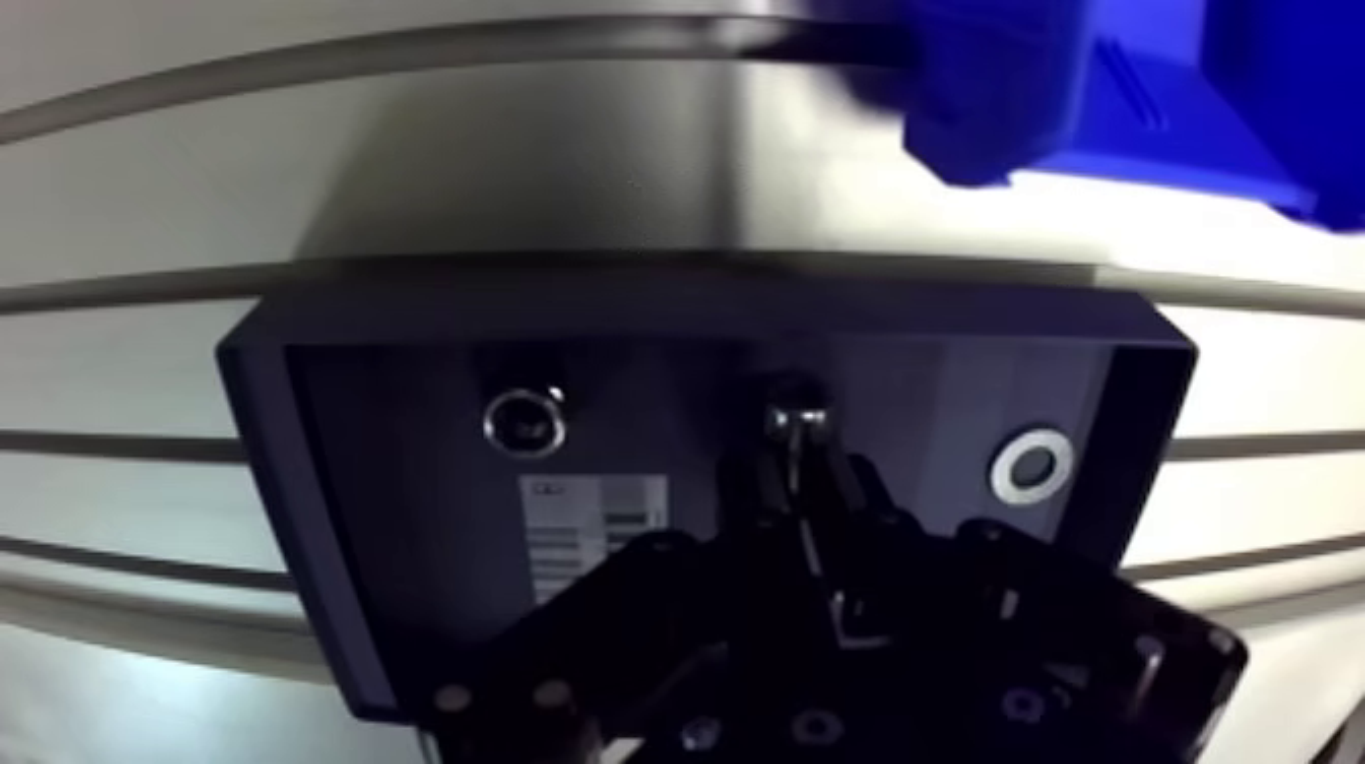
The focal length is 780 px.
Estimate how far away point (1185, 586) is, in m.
0.22
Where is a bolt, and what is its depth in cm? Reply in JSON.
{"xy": [797, 413], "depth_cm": 16.4}
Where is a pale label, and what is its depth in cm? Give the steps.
Location: (598, 519)
Edge pixels: (524, 539), (664, 525)
Span in pixels = √((664 - 524)² + (539 - 525)²) = 141 px
Actual span ≈ 3.6 cm
Distance = focal length × actual span / span in pixels = 780 × 3.6 / 141 = 19.9 cm
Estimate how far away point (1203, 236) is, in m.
0.16
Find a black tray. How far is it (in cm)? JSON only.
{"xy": [691, 326], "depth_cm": 14.0}
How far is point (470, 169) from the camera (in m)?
0.16
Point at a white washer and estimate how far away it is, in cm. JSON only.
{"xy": [1032, 468], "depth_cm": 18.4}
